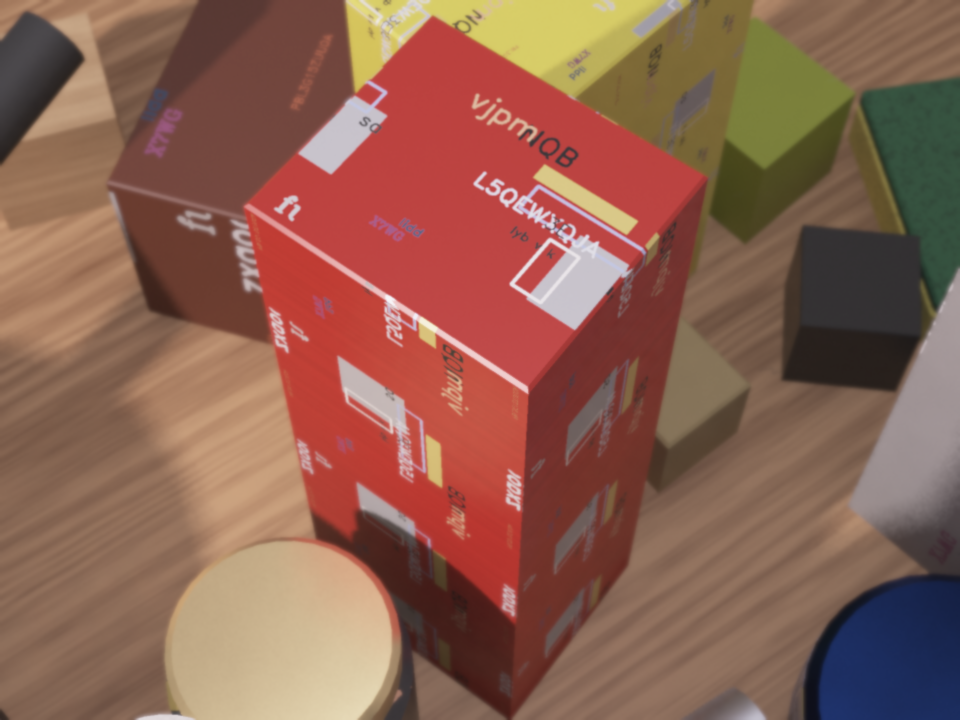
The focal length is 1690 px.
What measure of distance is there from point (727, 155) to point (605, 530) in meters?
0.16

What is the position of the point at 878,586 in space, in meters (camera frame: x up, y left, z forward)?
(-0.067, -0.117, 0.496)

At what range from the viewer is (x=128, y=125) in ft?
2.02

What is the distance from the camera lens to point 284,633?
16.01 inches

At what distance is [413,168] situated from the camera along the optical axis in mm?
347

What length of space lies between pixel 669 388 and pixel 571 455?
0.15 metres

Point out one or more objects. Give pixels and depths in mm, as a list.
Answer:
- cube (851, 308): 534 mm
- box (476, 346): 326 mm

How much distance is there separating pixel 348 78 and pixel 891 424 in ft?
0.65

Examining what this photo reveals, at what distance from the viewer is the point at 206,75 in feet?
1.74

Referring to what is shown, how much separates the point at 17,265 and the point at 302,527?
0.470ft

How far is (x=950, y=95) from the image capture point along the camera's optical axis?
1.932 ft

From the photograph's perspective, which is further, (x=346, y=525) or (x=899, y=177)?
(x=899, y=177)

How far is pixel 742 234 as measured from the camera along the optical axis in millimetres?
588

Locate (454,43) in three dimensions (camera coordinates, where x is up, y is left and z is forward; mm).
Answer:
(68, 5, 362)

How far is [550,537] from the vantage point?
0.41 metres

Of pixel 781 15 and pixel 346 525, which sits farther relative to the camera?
pixel 781 15

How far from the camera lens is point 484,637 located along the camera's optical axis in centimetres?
46.0
